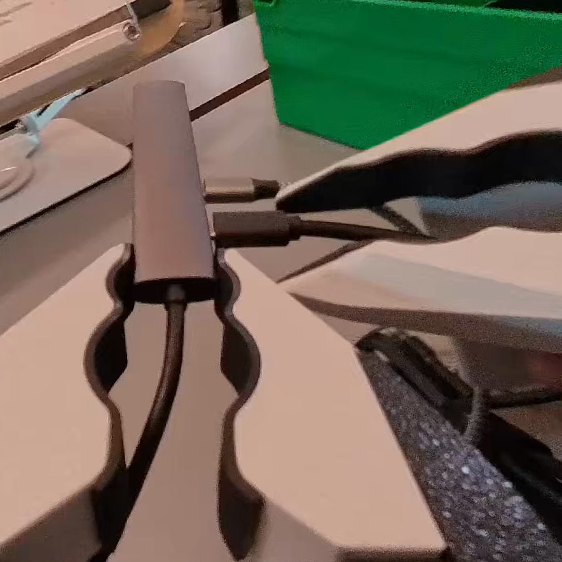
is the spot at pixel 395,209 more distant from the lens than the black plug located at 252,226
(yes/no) Yes.
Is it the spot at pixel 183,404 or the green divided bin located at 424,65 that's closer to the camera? The spot at pixel 183,404.
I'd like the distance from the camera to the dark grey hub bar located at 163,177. 15.3 cm.
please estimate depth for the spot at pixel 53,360 8.6 cm.
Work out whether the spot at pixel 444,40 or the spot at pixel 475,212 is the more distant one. The spot at pixel 444,40.
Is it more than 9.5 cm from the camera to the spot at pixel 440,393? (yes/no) Yes.
